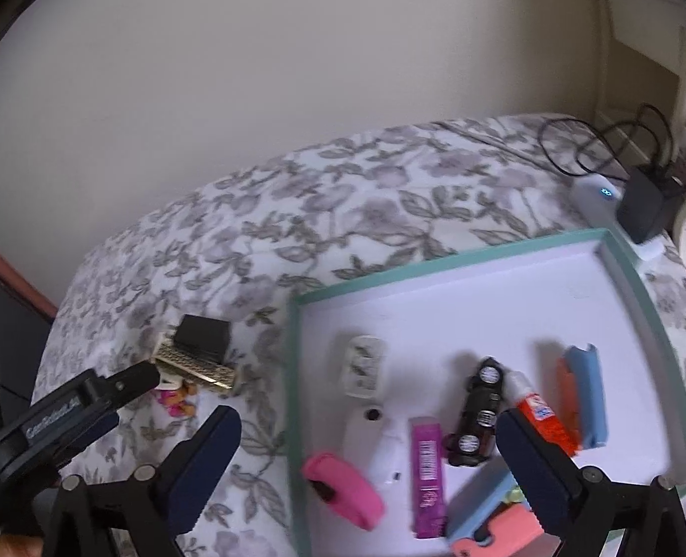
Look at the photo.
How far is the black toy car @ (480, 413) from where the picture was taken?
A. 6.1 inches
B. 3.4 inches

A

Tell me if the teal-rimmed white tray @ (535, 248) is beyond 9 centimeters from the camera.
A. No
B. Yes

B

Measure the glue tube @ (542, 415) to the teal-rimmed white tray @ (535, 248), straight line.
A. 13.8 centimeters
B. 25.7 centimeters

A

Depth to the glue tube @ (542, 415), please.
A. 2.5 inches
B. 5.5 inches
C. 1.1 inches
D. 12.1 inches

B

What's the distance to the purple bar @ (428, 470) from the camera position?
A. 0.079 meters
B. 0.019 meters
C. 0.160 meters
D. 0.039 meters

C

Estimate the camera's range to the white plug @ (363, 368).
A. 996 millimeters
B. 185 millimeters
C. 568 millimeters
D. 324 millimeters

B

